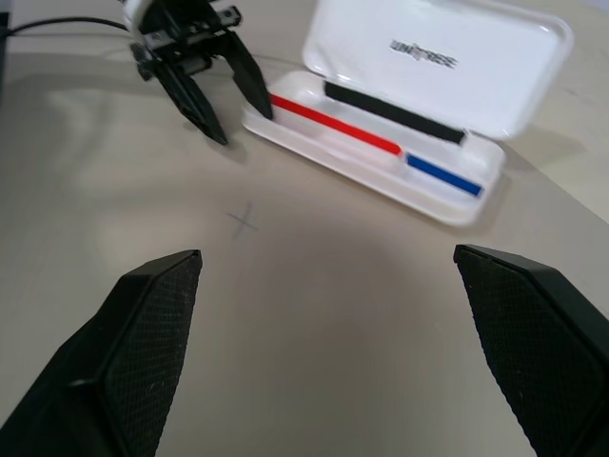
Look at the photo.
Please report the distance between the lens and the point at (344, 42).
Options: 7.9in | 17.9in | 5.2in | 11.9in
11.9in
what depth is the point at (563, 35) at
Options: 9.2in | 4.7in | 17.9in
9.2in
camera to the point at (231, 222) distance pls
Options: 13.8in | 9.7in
9.7in
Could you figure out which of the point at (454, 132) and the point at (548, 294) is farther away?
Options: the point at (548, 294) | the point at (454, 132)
the point at (454, 132)
